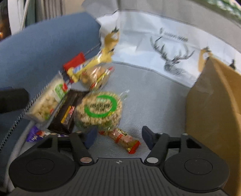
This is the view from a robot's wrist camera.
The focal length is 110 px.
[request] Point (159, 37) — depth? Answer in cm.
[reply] About 37.3 centimetres.
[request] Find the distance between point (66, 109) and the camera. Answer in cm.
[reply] Approximately 20.0 centimetres.
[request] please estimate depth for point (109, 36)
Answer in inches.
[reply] Its depth is about 14.7 inches.
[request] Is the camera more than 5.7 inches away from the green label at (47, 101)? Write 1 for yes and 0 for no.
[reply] 1
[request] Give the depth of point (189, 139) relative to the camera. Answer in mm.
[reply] I'd estimate 76 millimetres.
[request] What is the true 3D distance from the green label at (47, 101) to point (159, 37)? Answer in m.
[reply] ~0.433 metres
